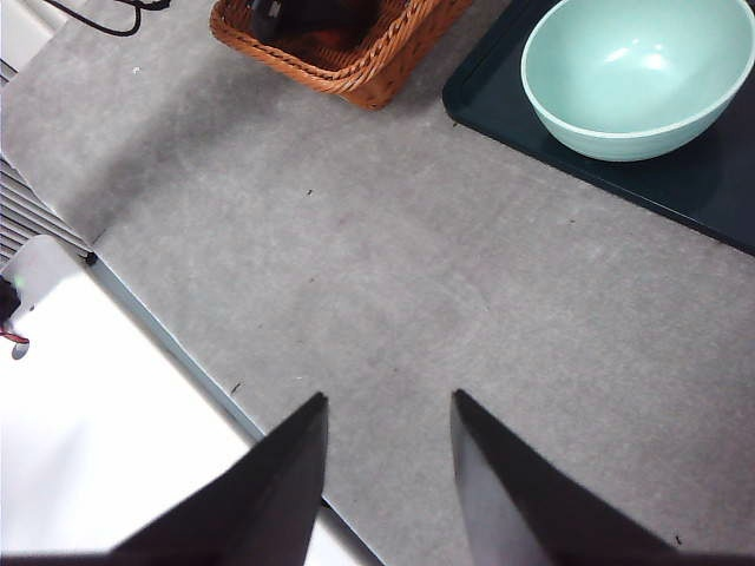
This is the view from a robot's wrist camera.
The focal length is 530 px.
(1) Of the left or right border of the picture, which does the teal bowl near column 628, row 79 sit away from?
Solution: Left
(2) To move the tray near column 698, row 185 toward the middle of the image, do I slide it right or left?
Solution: Left
